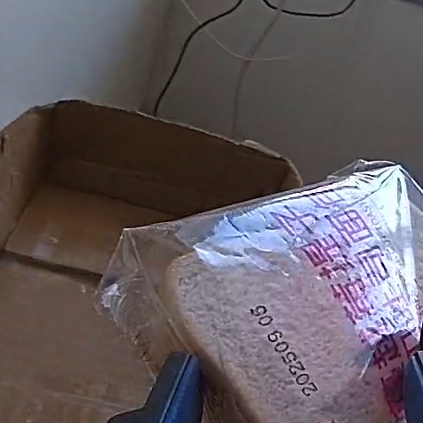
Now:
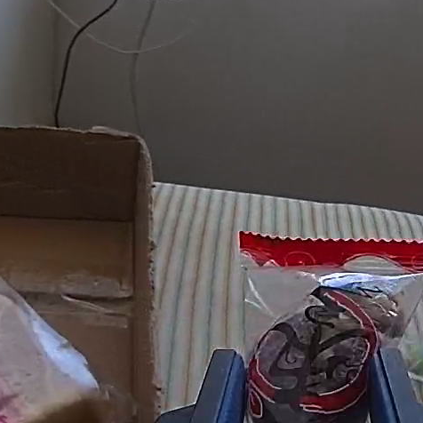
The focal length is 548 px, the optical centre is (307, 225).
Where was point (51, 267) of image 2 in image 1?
hidden
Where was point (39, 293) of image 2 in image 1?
hidden
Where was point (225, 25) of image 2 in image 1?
[338, 53]
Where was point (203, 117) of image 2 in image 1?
[296, 136]
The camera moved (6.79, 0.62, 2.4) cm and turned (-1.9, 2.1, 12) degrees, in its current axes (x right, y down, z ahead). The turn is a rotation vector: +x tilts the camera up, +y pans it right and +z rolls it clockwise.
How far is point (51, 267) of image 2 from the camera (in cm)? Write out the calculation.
In image 1: hidden, so can't triangulate
Depth by eye ≈ 29.1 cm
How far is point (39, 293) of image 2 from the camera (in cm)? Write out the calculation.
In image 1: hidden, so can't triangulate
Depth by eye ≈ 27.0 cm
